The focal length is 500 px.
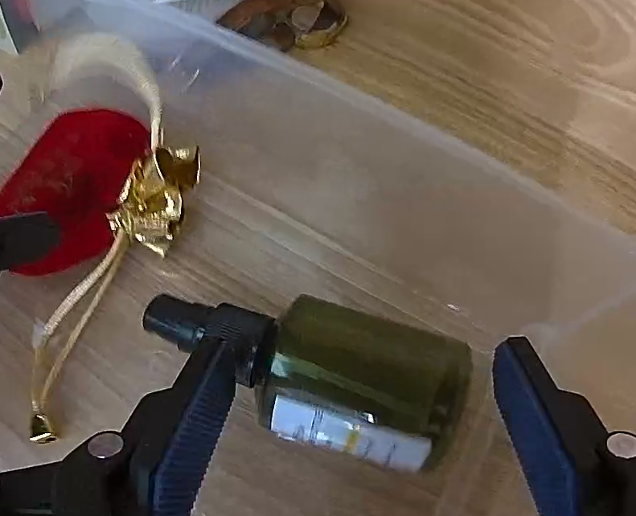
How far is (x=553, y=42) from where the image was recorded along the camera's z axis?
20.1cm

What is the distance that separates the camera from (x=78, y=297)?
165 millimetres

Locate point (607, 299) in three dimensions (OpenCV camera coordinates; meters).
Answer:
(0.089, 0.014, 0.135)

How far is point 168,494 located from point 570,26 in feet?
0.77

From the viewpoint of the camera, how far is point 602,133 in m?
0.22

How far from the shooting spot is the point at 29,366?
0.16m

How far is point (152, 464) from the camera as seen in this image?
2.89 inches

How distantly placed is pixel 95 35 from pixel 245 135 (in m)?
0.10

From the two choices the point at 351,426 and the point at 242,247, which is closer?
the point at 351,426

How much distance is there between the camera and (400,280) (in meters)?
0.18

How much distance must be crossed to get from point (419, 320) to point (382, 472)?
0.06m

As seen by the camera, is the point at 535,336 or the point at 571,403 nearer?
the point at 571,403

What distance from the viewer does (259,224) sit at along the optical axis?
18.9 centimetres

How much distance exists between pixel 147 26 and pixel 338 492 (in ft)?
0.55

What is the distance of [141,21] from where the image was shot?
5.72 inches

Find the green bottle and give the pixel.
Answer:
[359, 386]

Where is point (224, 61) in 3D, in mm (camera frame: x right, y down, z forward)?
(-29, -58, 137)

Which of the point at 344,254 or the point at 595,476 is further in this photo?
the point at 344,254
